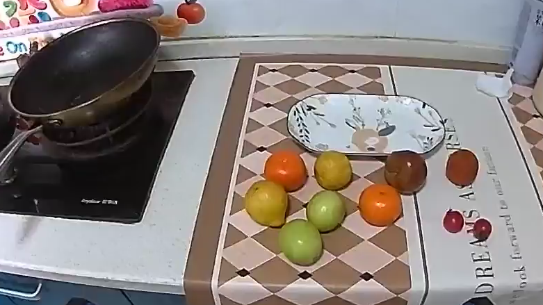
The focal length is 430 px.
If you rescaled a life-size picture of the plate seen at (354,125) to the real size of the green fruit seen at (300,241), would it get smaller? yes
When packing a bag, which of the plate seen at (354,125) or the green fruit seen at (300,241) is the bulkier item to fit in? the plate
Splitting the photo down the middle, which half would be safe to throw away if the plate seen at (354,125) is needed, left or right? left
